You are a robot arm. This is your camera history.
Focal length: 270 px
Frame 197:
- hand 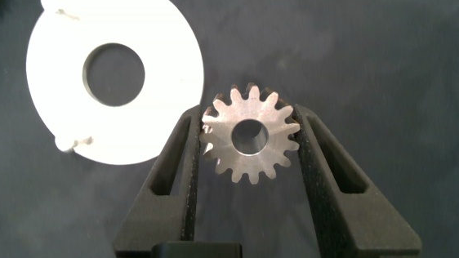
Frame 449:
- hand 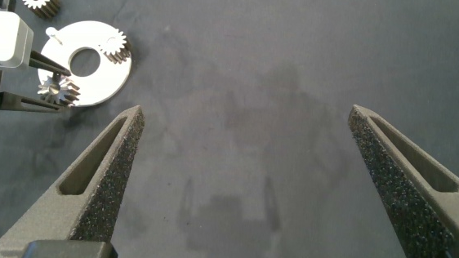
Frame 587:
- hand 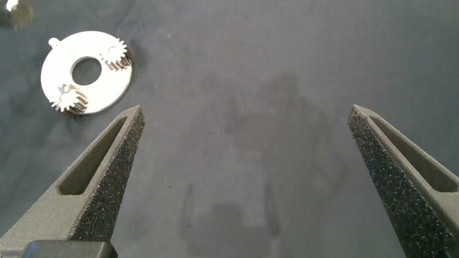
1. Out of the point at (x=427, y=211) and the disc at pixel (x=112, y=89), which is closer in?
Between the point at (x=427, y=211) and the disc at pixel (x=112, y=89), the lens is nearest to the point at (x=427, y=211).
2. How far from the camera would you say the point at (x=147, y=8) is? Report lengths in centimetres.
By my estimate, the point at (x=147, y=8) is 44.3 centimeters from the camera.
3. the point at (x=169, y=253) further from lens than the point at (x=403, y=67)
nope
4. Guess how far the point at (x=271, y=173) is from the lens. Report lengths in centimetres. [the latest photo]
The point at (x=271, y=173) appears at a camera distance of 37.7 centimeters.
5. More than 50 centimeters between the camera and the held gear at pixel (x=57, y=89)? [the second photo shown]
nope
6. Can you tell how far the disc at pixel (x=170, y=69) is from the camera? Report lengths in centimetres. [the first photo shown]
Seen from the camera, the disc at pixel (x=170, y=69) lies at a depth of 20.1 centimeters.
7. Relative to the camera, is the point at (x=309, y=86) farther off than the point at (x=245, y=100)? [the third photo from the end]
yep
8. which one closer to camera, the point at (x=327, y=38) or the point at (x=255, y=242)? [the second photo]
Measured from the camera, the closer of the point at (x=327, y=38) and the point at (x=255, y=242) is the point at (x=255, y=242).
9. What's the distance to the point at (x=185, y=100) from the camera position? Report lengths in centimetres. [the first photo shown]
Relative to the camera, the point at (x=185, y=100) sits at a depth of 20.5 centimeters.
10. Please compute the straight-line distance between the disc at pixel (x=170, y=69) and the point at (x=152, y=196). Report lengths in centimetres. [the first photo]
The vector from the disc at pixel (x=170, y=69) to the point at (x=152, y=196) has a length of 14.4 centimeters.
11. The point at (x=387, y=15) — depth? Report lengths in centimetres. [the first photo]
By my estimate, the point at (x=387, y=15) is 19.9 centimeters from the camera.
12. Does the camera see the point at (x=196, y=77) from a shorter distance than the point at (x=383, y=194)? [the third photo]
nope
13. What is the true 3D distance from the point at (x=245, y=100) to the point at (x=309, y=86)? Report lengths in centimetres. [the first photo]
Taking depth into account, the point at (x=245, y=100) and the point at (x=309, y=86) are 11.7 centimeters apart.
